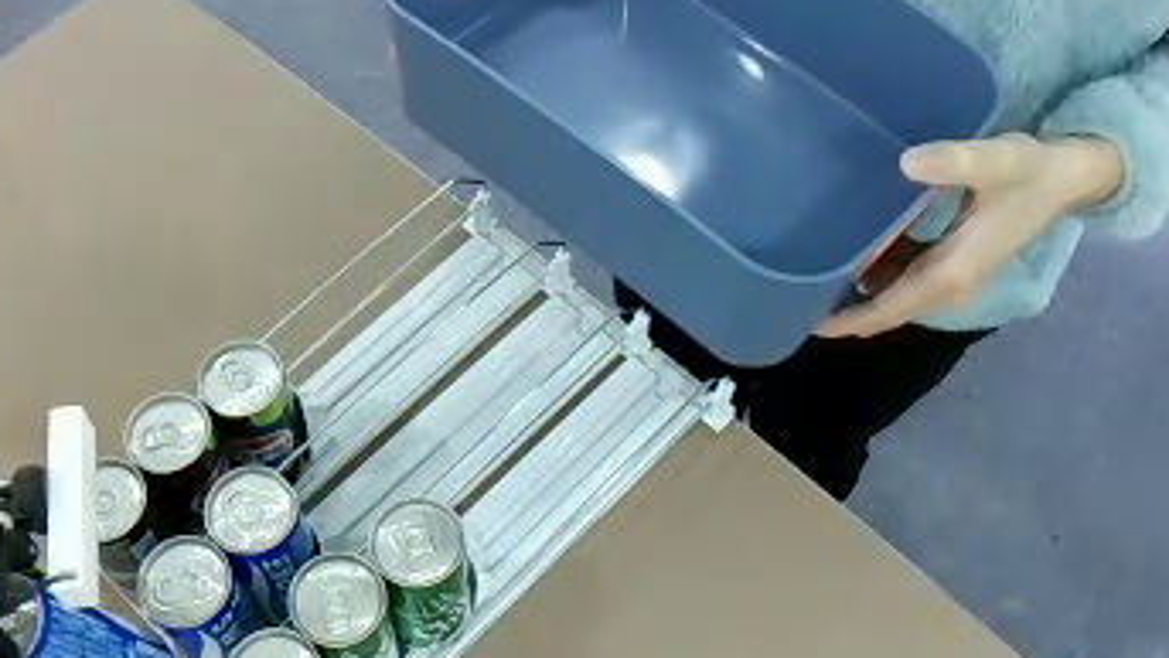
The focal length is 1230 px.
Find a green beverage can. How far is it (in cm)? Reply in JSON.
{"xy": [420, 550], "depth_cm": 64.6}
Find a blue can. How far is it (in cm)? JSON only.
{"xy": [86, 652], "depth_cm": 58.2}
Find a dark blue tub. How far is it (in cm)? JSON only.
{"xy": [662, 69], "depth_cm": 68.5}
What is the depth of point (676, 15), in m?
0.69
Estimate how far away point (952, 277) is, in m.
0.58
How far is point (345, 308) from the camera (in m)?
0.86
